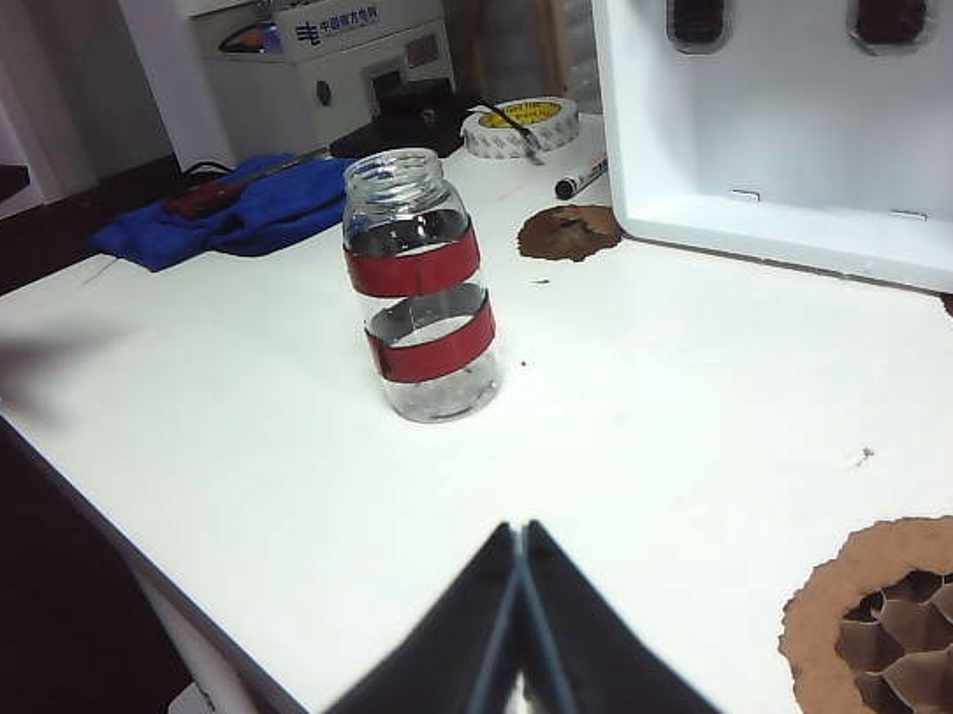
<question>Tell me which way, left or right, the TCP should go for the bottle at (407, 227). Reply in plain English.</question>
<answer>To line up with the bottle at (407, 227), the gripper must shift left.</answer>
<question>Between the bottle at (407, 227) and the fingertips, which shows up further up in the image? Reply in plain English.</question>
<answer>The bottle at (407, 227) is further up in the image.</answer>
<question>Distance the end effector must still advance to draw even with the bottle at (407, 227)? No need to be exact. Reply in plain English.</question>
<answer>Only counting the approach direction, the bottle at (407, 227) is forward of the fingertip plane by 10 in.</answer>
